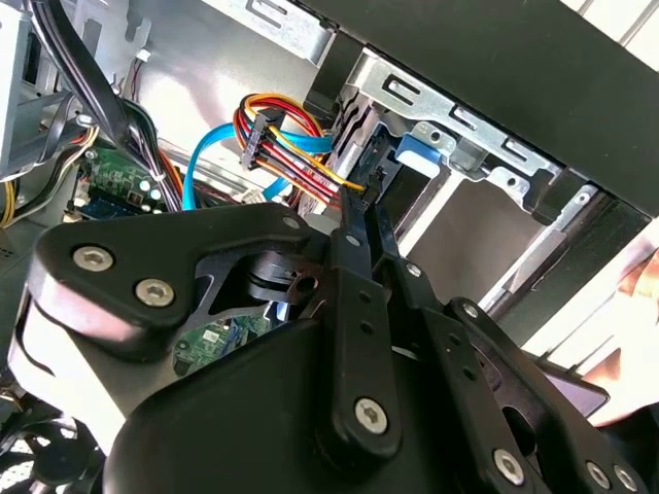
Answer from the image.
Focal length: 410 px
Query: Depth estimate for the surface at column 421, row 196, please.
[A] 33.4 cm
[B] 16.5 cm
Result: B
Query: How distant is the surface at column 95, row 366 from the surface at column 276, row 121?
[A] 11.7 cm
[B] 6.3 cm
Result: A
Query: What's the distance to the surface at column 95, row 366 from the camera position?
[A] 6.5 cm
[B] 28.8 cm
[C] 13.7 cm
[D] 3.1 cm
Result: A
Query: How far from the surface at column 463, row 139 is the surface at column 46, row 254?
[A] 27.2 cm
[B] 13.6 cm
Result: B
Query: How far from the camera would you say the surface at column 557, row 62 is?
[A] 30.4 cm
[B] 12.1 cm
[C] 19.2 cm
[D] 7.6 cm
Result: B
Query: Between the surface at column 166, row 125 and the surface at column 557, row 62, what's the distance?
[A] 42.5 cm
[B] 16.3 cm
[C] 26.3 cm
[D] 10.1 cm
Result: C
